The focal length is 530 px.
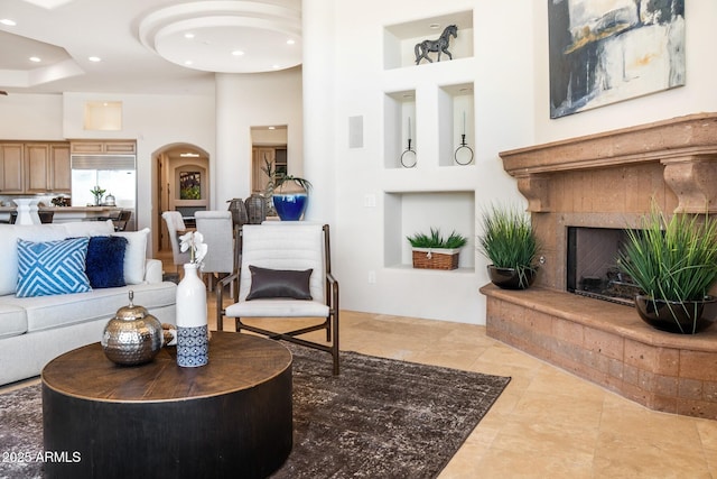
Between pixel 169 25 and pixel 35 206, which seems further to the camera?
pixel 169 25

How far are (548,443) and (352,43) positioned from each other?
407 centimetres

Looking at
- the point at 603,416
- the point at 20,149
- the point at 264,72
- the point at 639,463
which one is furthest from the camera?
the point at 20,149

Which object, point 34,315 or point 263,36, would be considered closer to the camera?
point 34,315

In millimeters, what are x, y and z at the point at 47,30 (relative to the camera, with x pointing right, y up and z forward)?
(-3794, 2543, 6477)

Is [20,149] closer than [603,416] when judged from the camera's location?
No

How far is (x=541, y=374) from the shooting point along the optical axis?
10.5ft

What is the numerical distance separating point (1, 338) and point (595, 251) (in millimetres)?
3791

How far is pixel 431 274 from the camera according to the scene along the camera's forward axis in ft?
15.8

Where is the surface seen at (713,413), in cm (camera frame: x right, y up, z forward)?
(169, -83, 253)

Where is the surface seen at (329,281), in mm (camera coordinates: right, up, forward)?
(-185, -268, 3434)

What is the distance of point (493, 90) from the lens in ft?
14.6

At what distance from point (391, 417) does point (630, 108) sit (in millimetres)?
2354

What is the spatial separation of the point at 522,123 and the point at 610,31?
109cm

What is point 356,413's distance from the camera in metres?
2.56

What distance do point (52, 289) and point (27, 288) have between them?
0.13 meters

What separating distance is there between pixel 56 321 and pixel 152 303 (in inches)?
26.0

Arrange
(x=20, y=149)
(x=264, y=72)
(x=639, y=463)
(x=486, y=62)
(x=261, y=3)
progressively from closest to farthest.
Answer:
(x=639, y=463) < (x=486, y=62) < (x=261, y=3) < (x=264, y=72) < (x=20, y=149)

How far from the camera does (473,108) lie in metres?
5.05

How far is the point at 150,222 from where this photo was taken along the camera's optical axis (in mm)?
9773

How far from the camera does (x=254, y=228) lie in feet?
12.9

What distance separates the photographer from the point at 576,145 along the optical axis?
334 cm

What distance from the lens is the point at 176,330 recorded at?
7.00 feet
